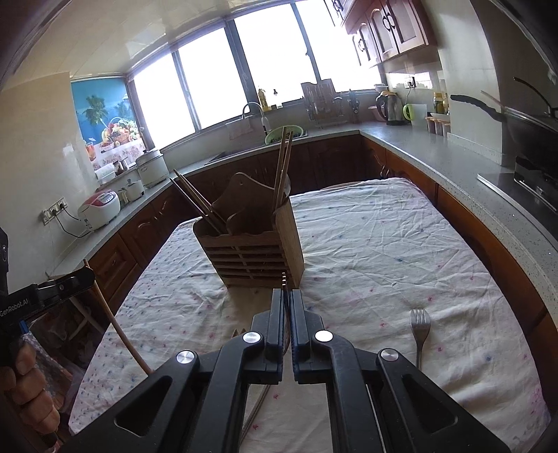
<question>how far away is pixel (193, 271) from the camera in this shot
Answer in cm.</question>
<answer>45.6 centimeters</answer>
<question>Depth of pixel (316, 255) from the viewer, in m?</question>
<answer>0.399 meters</answer>
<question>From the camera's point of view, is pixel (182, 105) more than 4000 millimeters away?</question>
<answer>No</answer>
